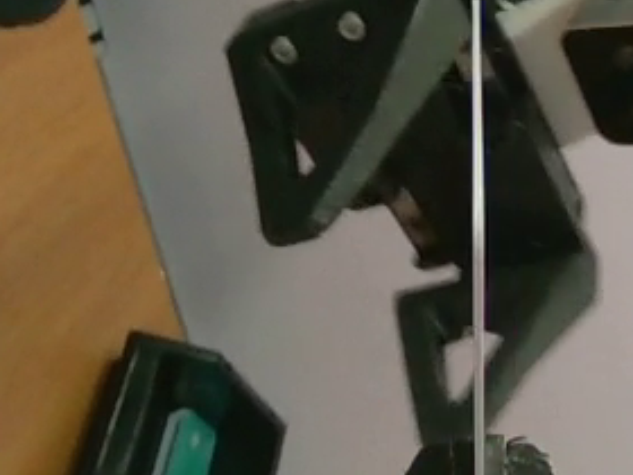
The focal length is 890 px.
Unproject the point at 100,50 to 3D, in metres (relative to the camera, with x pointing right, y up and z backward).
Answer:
(-0.179, 0.158, -0.781)

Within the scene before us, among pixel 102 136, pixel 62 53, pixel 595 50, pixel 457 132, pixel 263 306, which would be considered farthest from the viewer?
pixel 263 306

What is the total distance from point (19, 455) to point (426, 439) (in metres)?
0.443

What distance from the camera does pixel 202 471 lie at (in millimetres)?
781

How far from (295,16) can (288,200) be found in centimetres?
6.2

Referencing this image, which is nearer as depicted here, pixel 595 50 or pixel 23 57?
pixel 595 50

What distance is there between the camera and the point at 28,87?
0.631m

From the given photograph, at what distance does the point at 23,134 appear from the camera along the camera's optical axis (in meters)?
0.625

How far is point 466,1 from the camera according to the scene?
0.239m

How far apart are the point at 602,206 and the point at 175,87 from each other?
0.375 metres

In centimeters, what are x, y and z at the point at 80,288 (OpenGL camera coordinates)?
(-16.6, -3.5, -67.7)

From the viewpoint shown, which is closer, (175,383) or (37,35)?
(37,35)

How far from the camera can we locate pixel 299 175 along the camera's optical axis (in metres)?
0.209

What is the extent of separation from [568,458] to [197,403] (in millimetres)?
347

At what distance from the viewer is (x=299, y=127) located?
0.251 metres

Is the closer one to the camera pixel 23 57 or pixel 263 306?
pixel 23 57

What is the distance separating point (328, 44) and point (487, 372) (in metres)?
0.098

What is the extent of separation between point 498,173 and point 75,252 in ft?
1.536

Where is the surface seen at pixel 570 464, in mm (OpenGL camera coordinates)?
(242, -217, -835)

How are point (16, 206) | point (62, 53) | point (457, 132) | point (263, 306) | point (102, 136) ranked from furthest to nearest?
1. point (263, 306)
2. point (102, 136)
3. point (62, 53)
4. point (16, 206)
5. point (457, 132)

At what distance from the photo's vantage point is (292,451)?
938 millimetres

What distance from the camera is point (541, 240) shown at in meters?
0.273

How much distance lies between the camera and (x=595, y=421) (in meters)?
0.802
